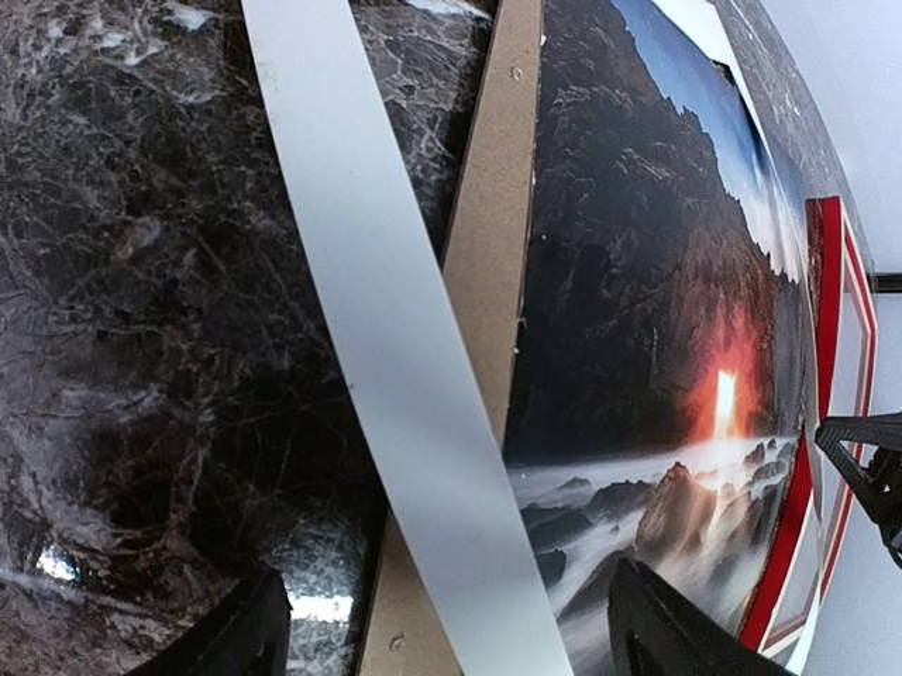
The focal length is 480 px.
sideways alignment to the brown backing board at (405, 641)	Left: 1.2 cm
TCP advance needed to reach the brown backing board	1.1 cm
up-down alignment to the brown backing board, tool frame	Down: 3.8 cm
